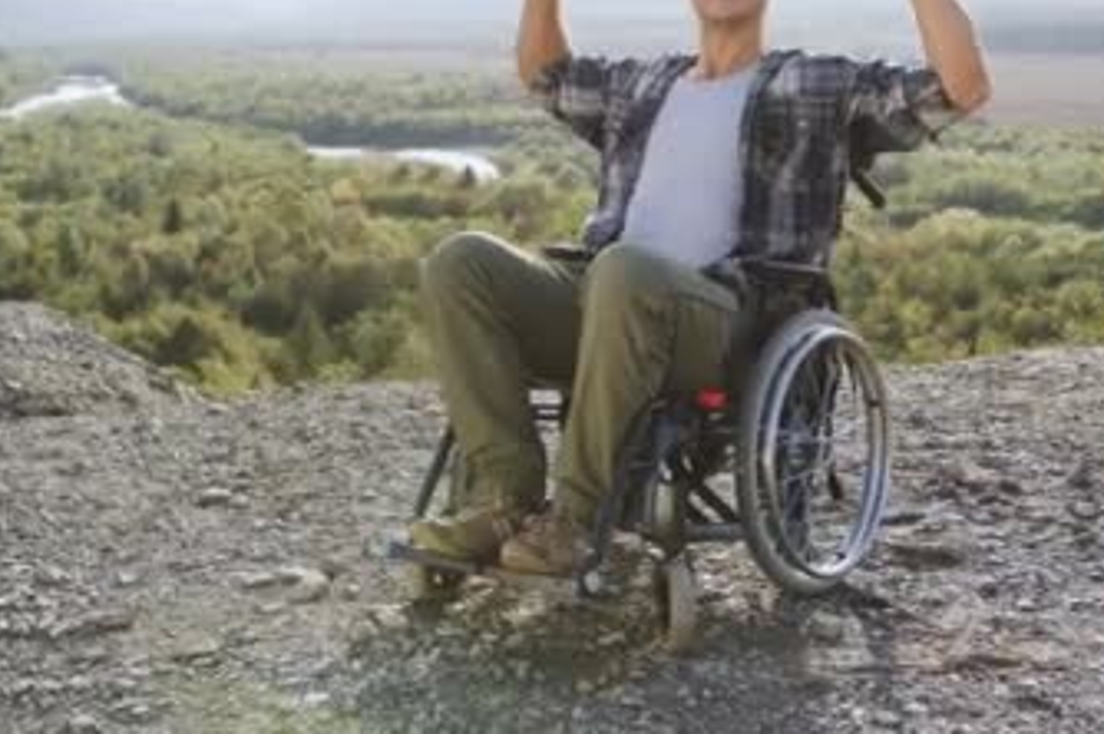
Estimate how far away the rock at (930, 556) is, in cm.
499.2
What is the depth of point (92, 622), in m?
4.430
